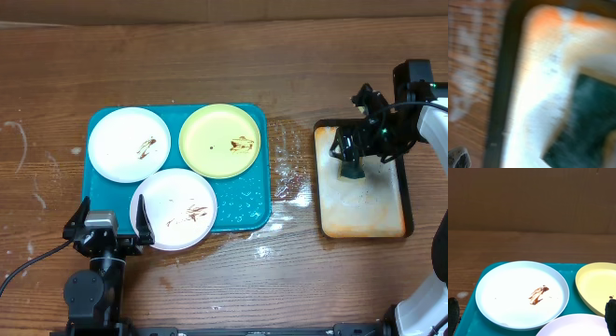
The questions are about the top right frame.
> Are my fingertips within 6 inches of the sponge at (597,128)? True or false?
True.
